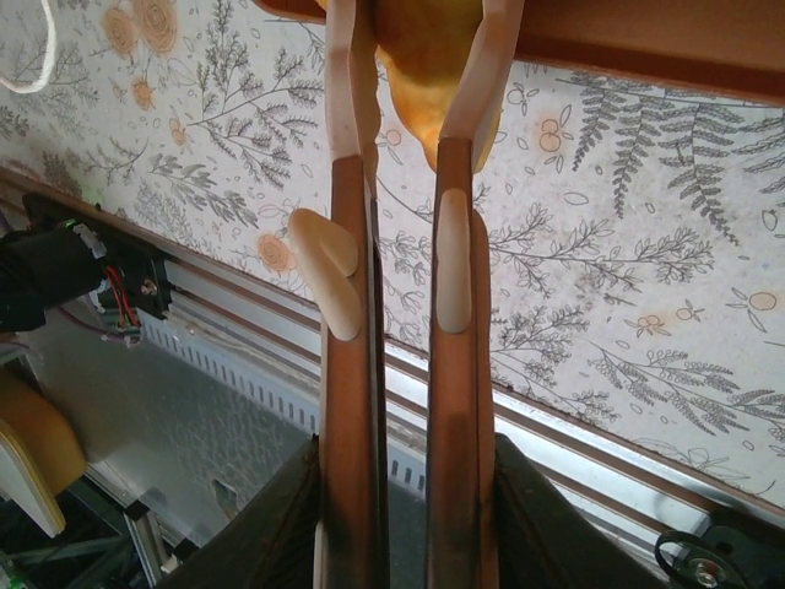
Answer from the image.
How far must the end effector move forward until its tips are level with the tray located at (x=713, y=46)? 10.8 centimeters
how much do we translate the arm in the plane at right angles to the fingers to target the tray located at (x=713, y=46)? right: 10.4 centimeters and up: 7.6 centimeters
